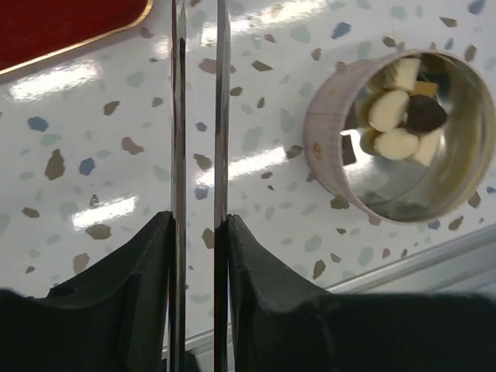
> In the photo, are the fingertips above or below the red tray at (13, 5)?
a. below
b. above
a. below
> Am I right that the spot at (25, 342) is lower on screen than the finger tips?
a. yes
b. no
a. yes
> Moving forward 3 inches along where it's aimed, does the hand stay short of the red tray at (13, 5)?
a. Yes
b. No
a. Yes
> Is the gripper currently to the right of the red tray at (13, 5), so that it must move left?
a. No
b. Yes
b. Yes
